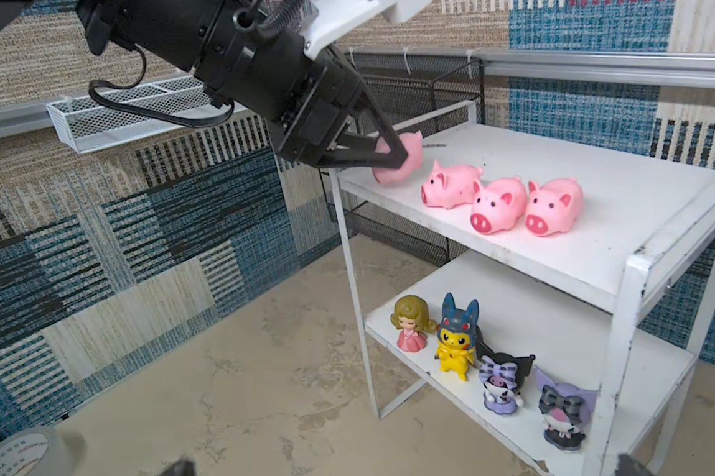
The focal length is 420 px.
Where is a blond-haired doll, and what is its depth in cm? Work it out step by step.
Pixel: (409, 319)
Endpoints: (407, 296), (420, 349)
Size in pixels = sqrt((420 - 407)**2 + (349 - 296)**2) = 55 px
Physical size ~ 5.8 cm
Distance from the camera = focal length * physical size / size in pixels = 420 * 5.8 / 55 = 44.3 cm
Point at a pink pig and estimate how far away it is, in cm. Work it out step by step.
Pixel: (555, 207)
Endpoints: (527, 207), (582, 207)
Size in pixels = 582 - 527 = 55 px
Physical size ~ 3.6 cm
Distance from the camera = focal length * physical size / size in pixels = 420 * 3.6 / 55 = 27.5 cm
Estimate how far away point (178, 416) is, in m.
0.62
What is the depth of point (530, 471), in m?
0.50
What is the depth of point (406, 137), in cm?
35.4
